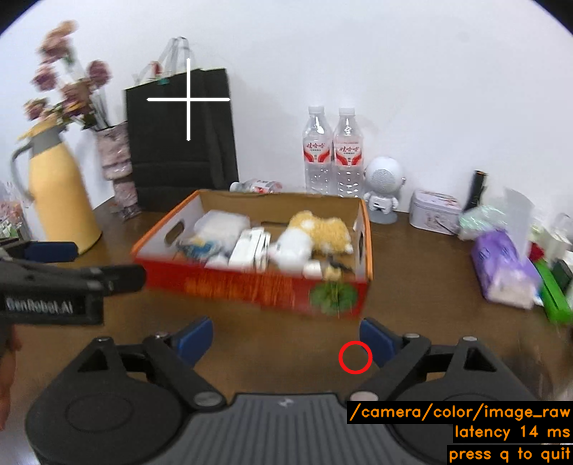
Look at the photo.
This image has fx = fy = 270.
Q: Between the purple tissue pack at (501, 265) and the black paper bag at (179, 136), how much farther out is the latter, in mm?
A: 185
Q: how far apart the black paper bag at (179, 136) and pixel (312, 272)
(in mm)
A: 400
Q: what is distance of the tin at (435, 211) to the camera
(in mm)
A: 479
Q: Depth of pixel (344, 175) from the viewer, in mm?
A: 517
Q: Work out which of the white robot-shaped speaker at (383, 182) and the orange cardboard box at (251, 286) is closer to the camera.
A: orange cardboard box
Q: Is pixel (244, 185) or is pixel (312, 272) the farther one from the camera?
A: pixel (244, 185)
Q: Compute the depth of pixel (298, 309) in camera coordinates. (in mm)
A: 327
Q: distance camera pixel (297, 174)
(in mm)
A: 601
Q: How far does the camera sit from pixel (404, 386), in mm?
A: 64
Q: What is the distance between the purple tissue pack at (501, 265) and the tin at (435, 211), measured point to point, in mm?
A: 205
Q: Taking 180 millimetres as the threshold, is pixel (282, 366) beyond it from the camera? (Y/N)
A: Y
